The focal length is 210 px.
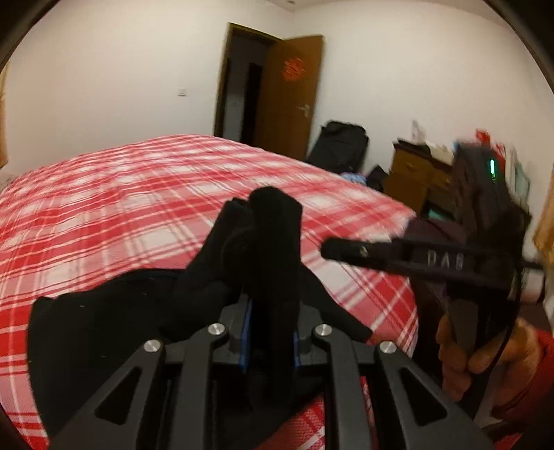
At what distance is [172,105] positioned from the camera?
5.944 feet

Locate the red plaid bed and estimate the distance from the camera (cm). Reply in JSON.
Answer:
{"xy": [121, 193], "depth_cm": 40.4}

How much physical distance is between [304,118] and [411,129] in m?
1.281

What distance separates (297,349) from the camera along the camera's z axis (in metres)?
0.073

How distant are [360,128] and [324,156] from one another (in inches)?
20.91

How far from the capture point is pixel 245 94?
378.2cm

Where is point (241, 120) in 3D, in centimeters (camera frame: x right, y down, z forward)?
(-62.2, -249.5, 408.5)

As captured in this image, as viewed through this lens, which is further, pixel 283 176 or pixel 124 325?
pixel 283 176

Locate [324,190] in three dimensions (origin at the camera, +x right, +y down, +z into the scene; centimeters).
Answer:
(14.7, -12.3, 55.5)

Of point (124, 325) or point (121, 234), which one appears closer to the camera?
point (124, 325)

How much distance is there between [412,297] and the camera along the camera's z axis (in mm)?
251

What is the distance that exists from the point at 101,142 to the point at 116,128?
0.202 m

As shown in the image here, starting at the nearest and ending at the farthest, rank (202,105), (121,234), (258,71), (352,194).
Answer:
1. (121,234)
2. (352,194)
3. (202,105)
4. (258,71)

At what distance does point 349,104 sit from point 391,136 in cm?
61.6

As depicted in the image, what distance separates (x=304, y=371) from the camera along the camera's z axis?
2.62 inches

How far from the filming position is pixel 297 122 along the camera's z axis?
93.40 inches

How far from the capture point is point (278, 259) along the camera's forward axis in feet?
0.278

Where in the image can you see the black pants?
(104, 329)

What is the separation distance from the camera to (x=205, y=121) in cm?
219.0
